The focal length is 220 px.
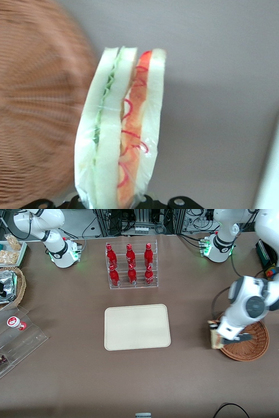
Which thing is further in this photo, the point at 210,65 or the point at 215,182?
the point at 215,182

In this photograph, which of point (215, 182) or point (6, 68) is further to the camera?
point (215, 182)

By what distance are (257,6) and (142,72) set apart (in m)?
0.211

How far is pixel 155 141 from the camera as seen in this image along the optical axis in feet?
0.372

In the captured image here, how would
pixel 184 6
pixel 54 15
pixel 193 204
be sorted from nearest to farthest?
pixel 193 204 → pixel 54 15 → pixel 184 6

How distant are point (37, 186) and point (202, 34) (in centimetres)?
28.7

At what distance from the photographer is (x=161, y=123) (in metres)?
0.300

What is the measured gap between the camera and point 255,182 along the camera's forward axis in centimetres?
32.2

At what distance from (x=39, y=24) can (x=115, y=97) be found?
179 millimetres

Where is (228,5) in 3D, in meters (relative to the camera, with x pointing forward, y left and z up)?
(0.265, -0.105, 0.117)

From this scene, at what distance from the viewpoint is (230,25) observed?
270 millimetres

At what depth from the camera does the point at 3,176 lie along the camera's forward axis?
30.0cm

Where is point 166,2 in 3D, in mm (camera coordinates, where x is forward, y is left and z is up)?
(264, -32, 120)

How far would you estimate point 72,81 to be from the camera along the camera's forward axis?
27.2cm

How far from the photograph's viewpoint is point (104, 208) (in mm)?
101

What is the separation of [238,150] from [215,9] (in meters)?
0.188

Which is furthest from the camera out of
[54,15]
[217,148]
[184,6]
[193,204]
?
[217,148]

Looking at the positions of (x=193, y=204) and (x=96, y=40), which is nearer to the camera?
(x=193, y=204)

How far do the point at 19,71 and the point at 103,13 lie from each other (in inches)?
5.09

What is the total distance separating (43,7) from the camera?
0.221m

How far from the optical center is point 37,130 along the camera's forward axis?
29.2 cm

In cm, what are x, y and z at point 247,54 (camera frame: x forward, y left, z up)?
(27.8, -13.4, 6.2)

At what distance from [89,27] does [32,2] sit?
68 mm
